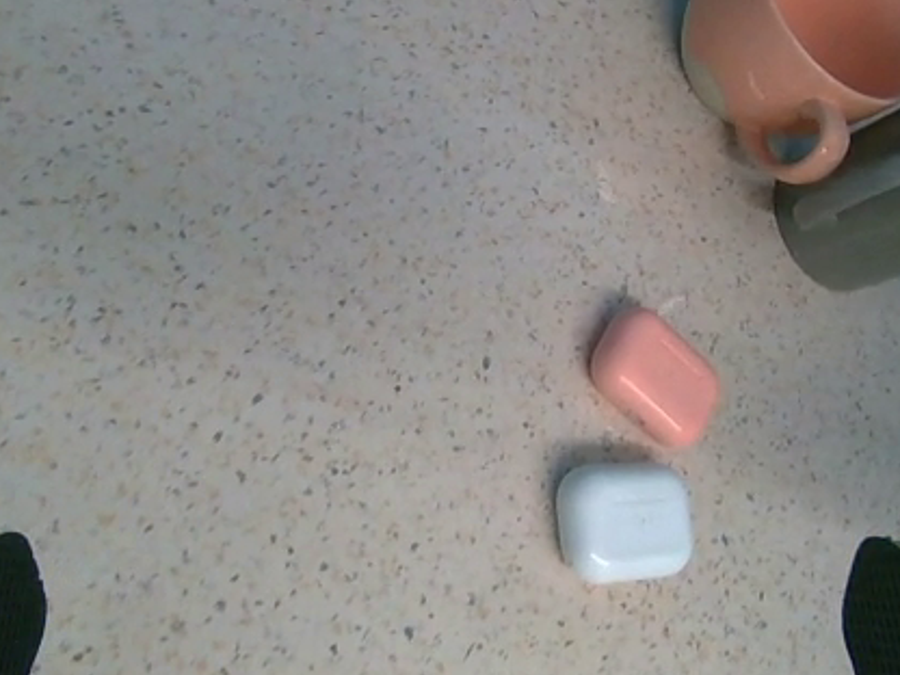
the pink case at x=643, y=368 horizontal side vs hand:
right
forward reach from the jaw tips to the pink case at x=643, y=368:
230mm
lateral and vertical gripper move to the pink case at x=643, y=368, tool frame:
84mm to the right; 124mm down
